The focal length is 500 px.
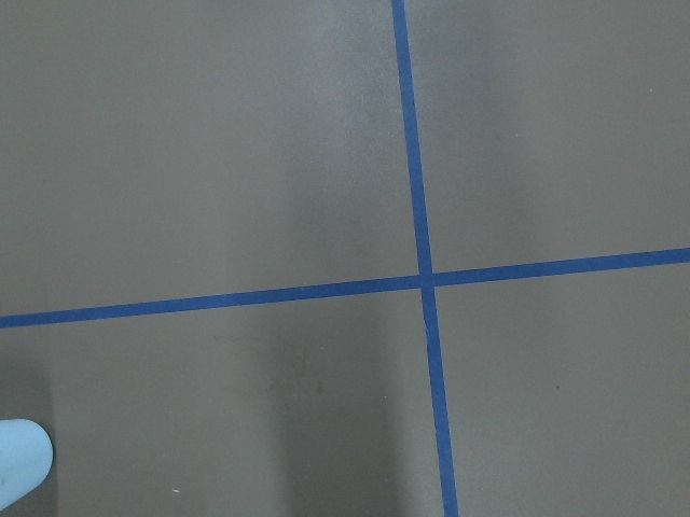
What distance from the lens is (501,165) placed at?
37.4cm

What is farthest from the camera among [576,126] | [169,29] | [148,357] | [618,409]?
[169,29]

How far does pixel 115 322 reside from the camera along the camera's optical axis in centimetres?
40.6

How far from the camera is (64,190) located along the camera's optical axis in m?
0.42

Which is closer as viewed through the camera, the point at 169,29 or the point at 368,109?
the point at 368,109

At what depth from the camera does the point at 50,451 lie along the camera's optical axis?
398 millimetres

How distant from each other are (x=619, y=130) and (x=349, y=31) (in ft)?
0.72

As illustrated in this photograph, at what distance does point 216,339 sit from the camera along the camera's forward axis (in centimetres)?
39.2

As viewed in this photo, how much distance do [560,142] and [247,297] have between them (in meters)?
0.27

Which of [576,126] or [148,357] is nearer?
[576,126]

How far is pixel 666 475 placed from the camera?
0.34m

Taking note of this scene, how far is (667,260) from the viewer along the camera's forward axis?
35.0cm

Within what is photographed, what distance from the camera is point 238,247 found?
0.40 metres

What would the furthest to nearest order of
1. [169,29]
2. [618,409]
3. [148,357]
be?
1. [169,29]
2. [148,357]
3. [618,409]

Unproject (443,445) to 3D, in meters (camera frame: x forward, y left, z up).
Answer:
(0.360, -0.071, -0.137)

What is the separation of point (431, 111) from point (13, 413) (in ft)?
1.38

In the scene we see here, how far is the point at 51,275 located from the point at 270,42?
0.27 m

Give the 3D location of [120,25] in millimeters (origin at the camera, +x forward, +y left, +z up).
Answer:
(434, 197, 203)

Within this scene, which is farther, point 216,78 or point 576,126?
point 216,78

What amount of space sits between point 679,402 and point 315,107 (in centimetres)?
34.2

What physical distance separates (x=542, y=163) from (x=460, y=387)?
17.6cm

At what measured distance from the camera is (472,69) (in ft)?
1.26

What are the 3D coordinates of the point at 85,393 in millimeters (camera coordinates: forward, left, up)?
(404, 211, -111)
